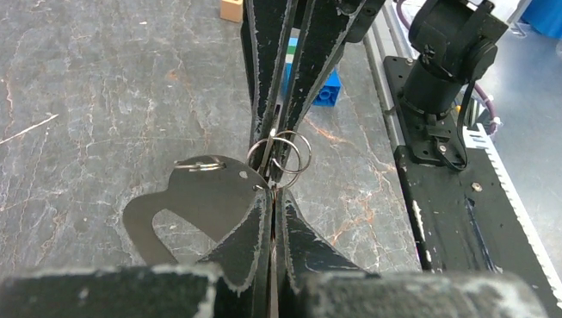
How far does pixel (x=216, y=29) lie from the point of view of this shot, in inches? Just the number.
21

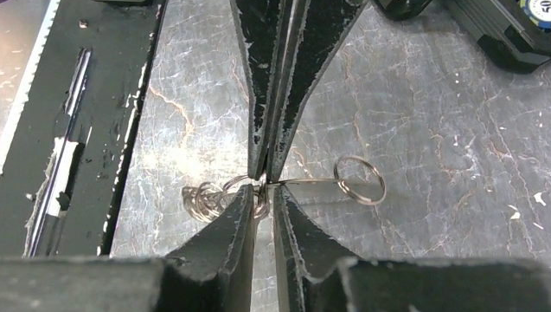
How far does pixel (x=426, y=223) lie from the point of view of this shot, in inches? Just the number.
12

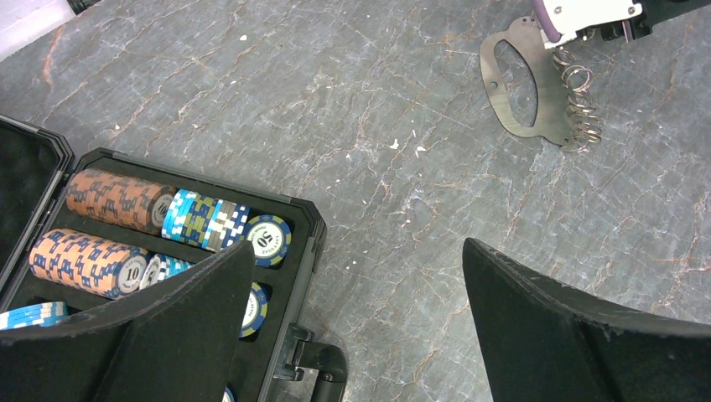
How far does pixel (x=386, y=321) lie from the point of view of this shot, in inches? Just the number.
12

